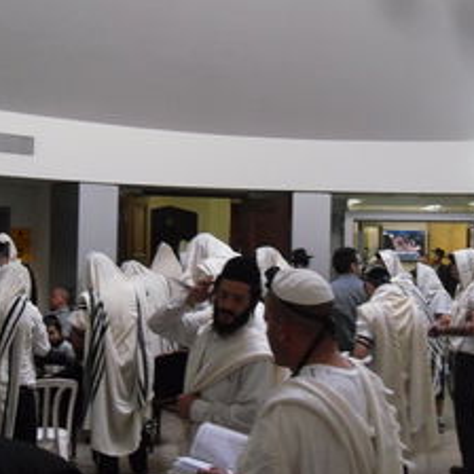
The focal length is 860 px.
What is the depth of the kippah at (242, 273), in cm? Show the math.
Endpoints: (217, 276), (260, 276)
Physical span ≈ 16.9 cm
Span in the image = 260 - 217 = 43 px
Depth = focal length · physical span / span in the image = 860 · 16.9 / 43 = 338.0 cm
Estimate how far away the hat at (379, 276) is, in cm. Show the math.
Endpoints: (364, 276), (390, 276)
Physical span ≈ 16.4 cm
Span in the image = 390 - 364 = 26 px
Depth = focal length · physical span / span in the image = 860 · 16.4 / 26 = 542.5 cm
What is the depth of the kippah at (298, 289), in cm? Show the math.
Endpoints: (270, 284), (333, 290)
Physical span ≈ 16.1 cm
Span in the image = √((333 - 270)² + (290 - 284)²) = 63 px
Depth = focal length · physical span / span in the image = 860 · 16.1 / 63 = 219.8 cm
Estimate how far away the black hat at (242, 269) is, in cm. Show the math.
Endpoints: (217, 276), (260, 276)
Physical span ≈ 17.0 cm
Span in the image = 260 - 217 = 43 px
Depth = focal length · physical span / span in the image = 860 · 17.0 / 43 = 340.0 cm
